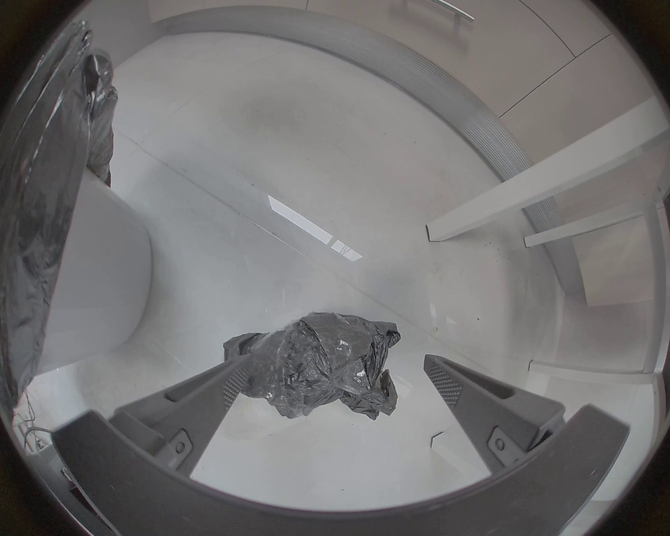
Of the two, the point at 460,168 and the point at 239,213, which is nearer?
the point at 239,213

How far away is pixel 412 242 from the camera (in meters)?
0.232

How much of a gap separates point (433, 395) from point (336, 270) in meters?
0.237

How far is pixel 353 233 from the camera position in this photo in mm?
213

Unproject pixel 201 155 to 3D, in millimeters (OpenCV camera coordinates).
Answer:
(-176, -147, 178)

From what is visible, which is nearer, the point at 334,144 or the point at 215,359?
the point at 215,359

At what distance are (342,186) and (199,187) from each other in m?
0.179

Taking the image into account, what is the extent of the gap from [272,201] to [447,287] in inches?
10.32

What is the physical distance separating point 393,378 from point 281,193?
266 mm

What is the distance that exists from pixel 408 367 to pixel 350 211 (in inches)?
8.39

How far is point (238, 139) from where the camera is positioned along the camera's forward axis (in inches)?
7.61

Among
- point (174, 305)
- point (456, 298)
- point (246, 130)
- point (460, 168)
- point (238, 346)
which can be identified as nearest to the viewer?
point (238, 346)

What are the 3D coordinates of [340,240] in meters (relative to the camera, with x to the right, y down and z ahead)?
(0.005, -0.032, 0.208)

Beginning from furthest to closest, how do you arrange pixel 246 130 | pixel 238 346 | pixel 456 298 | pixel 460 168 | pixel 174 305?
pixel 460 168, pixel 456 298, pixel 246 130, pixel 174 305, pixel 238 346

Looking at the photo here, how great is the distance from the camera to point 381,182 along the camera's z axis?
0.768ft

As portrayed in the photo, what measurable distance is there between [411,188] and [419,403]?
0.316 meters

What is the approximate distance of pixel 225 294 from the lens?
0.561 ft

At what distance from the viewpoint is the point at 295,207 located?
200 mm

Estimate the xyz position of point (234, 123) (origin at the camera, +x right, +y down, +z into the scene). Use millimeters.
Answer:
(-145, -206, 194)

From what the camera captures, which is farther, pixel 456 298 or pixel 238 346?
pixel 456 298

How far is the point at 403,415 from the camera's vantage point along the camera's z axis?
19.8 centimetres

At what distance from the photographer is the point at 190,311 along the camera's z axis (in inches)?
6.23

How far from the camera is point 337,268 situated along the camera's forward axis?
203 millimetres
